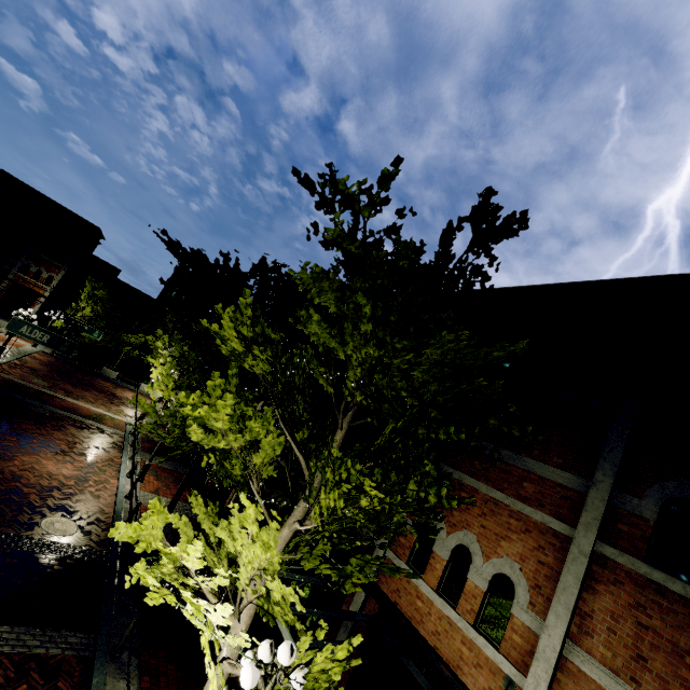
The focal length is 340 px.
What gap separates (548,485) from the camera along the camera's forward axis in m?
6.84

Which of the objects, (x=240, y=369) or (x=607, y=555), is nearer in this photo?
(x=607, y=555)

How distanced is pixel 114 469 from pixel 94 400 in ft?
36.5

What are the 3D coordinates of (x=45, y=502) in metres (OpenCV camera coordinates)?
(-9.73, 5.14, 11.22)

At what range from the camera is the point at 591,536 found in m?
5.84

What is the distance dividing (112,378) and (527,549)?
1456 inches

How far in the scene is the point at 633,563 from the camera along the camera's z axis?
17.6 feet

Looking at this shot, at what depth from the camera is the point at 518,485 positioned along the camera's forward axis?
727 centimetres

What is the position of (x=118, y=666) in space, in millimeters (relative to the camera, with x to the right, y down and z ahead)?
(-4710, 6679, 7160)

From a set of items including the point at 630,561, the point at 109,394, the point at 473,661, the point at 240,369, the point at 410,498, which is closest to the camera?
the point at 410,498

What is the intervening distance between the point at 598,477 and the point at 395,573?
4.85 metres

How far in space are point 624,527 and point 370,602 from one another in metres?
5.90

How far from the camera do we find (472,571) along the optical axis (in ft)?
23.2

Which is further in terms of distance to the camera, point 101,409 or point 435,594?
point 101,409

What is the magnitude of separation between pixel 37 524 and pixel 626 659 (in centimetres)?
1408

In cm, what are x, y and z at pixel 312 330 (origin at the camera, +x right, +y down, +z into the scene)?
(-54, -24, 562)

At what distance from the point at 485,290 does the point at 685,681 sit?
27.3 ft

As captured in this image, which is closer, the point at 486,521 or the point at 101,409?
the point at 486,521

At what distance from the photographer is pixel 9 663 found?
638 cm

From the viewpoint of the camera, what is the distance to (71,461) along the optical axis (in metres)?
14.5

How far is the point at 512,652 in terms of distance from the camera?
5980 millimetres

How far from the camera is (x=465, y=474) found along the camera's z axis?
8188 mm

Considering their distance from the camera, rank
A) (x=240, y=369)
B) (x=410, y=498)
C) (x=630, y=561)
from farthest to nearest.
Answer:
(x=240, y=369), (x=630, y=561), (x=410, y=498)
